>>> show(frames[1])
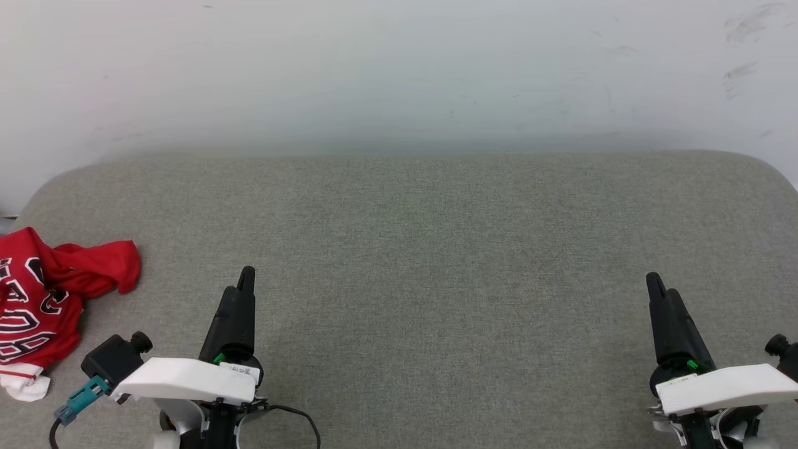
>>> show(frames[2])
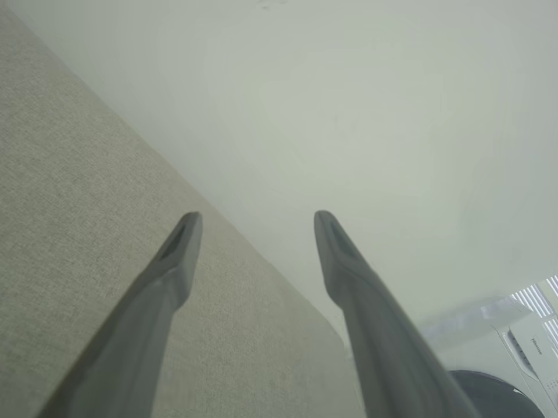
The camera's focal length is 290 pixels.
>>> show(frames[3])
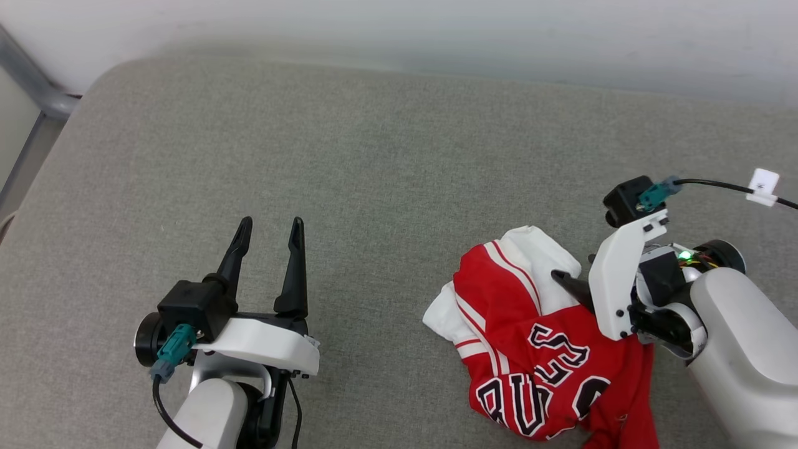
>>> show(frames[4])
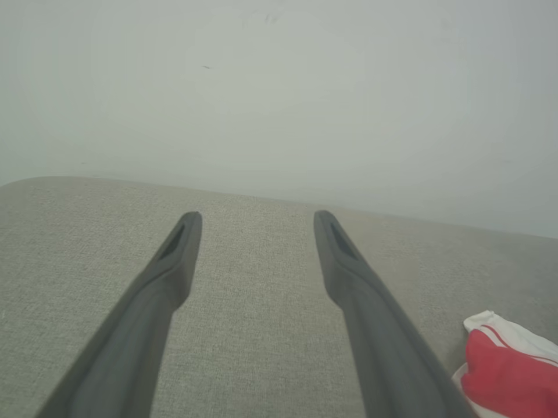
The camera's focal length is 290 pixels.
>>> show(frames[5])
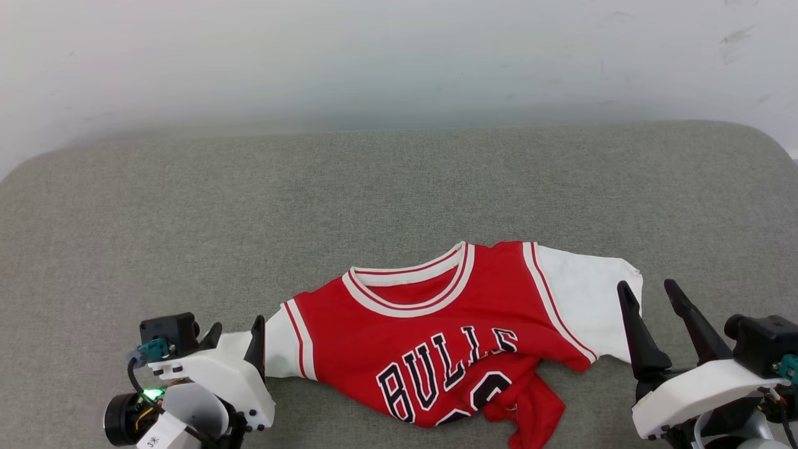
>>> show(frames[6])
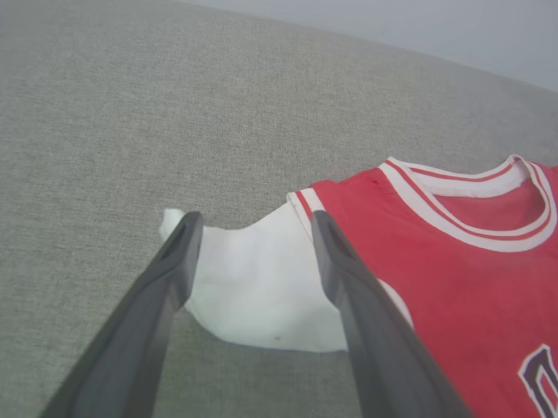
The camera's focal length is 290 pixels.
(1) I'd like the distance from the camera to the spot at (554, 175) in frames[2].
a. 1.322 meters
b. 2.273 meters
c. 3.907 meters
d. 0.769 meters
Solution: d
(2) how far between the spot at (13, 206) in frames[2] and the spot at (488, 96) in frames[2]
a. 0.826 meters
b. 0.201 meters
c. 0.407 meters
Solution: a
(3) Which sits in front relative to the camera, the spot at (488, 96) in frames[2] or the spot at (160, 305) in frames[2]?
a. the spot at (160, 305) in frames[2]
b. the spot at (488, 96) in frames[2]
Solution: a
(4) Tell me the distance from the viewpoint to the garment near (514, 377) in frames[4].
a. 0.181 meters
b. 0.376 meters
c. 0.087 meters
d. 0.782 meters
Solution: a
